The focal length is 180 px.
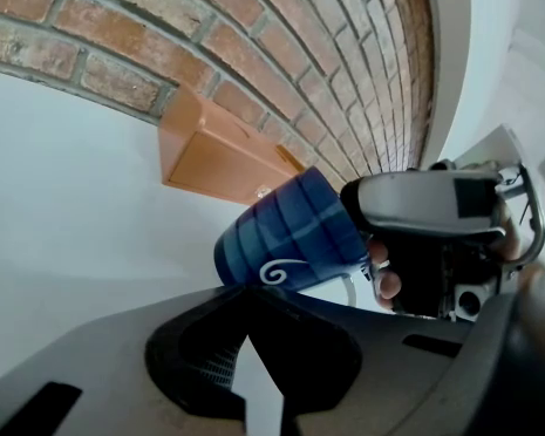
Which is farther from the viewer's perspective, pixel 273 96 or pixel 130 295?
pixel 273 96

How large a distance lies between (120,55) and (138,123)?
3.76 inches

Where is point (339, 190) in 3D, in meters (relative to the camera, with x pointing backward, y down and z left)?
(-0.753, -0.115, -0.290)

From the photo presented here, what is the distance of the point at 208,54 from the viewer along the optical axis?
172 millimetres

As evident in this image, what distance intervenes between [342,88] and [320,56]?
109 mm

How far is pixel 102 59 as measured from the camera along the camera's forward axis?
4.00 inches

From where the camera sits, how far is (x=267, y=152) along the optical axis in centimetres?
26.6

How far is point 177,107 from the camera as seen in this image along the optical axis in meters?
0.167

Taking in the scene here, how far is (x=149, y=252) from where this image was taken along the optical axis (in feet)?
0.340

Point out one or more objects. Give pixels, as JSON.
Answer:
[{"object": "cup", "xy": [292, 237]}]

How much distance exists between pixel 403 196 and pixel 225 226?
0.521 ft

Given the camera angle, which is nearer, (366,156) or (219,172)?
(219,172)

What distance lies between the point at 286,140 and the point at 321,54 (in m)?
0.189

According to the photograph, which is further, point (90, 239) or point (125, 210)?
point (125, 210)

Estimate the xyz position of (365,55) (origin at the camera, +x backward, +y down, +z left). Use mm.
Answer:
(-287, -348, -223)

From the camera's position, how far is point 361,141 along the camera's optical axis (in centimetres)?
54.5

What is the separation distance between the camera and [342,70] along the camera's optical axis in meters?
0.298

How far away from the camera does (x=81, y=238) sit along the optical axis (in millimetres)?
70
